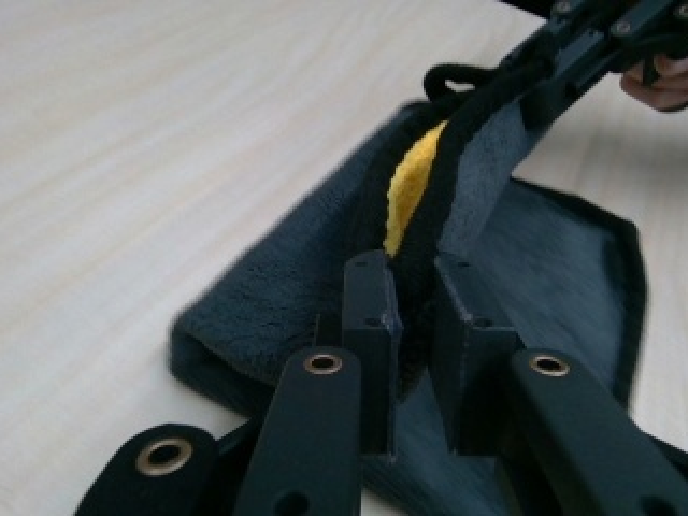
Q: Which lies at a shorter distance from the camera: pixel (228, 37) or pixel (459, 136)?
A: pixel (459, 136)
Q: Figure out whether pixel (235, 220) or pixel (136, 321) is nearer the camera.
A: pixel (136, 321)
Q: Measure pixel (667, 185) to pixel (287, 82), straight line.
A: 26.3 cm
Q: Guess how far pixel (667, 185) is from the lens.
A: 29.8 cm
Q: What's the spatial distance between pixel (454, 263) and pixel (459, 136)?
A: 6.4 cm
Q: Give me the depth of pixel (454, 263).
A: 9.7 cm
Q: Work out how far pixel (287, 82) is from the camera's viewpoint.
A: 31.5 cm
